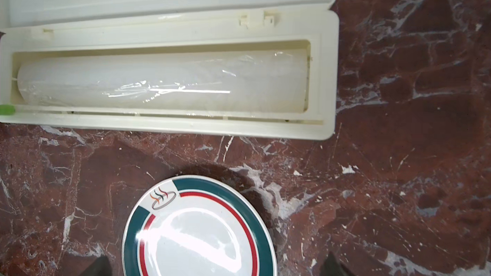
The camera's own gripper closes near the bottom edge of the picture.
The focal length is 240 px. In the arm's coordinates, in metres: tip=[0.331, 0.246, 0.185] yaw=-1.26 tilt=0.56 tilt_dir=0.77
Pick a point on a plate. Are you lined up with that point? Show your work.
Plate: pixel (198, 255)
Where the gripper would land: (257, 186)
Gap right in the picture ≈ -0.067 m
Gap up in the picture ≈ -0.078 m
Picture right, in the arm's axes = (cos(yaw), sin(yaw)) = (cos(-1.26), sin(-1.26)) = (0.306, -0.952)
Picture up, in the arm's axes = (-sin(yaw), cos(yaw)) = (0.952, 0.306)
Move = gap right × picture right + gap up × picture up = -0.067 × (0.306, -0.952) + (-0.078) × (0.952, 0.306) = (-0.095, 0.040) m
New position = tip + move = (0.331, 0.246) + (-0.095, 0.040) = (0.236, 0.286) m
Distance to move = √((-0.095)² + 0.040²) = 0.103 m
Lined up (within 0.02 m)? 0.103 ≥ 0.02, so no
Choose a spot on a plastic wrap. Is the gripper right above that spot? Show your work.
Plastic wrap: pixel (163, 85)
Where the gripper would land: (257, 186)
Gap right in the picture ≈ -0.079 m
Gap up in the picture ≈ 0.095 m
Picture right, in the arm's axes = (cos(yaw), sin(yaw)) = (cos(-1.26), sin(-1.26)) = (0.306, -0.952)
Picture up, in the arm's axes = (-sin(yaw), cos(yaw)) = (0.952, 0.306)
Move = gap right × picture right + gap up × picture up = -0.079 × (0.306, -0.952) + 0.095 × (0.952, 0.306) = (0.066, 0.104) m
New position = tip + move = (0.331, 0.246) + (0.066, 0.104) = (0.397, 0.350) m
Distance to move = √(0.066² + 0.104²) = 0.123 m
Lined up (within 0.02 m)? 0.123 ≥ 0.02, so no
